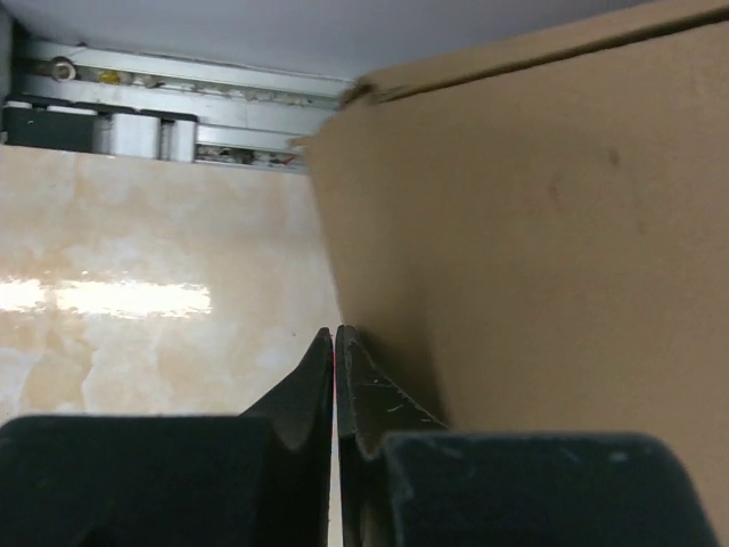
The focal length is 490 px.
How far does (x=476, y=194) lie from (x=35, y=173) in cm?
20.2

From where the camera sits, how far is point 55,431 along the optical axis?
3.3cm

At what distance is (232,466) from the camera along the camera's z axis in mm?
32

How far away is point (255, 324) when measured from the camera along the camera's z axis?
0.798 feet

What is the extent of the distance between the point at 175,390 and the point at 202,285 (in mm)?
53

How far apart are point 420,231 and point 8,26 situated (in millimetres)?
232

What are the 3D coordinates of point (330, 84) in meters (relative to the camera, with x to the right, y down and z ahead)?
(-0.020, -0.107, 0.279)

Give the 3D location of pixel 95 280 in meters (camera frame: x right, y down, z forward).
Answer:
(-0.127, 0.003, 0.223)

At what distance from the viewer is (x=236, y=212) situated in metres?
0.237

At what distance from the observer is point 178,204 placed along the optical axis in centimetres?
23.0

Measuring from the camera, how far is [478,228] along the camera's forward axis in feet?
0.388

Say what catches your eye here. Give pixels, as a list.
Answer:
- box wall (588, 228)

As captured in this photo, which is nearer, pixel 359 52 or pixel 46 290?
pixel 46 290

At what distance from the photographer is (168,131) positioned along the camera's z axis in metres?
0.242

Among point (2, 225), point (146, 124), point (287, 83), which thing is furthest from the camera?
point (287, 83)

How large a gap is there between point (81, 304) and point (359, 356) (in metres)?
0.170

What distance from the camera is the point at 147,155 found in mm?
235

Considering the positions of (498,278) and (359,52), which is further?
(359,52)
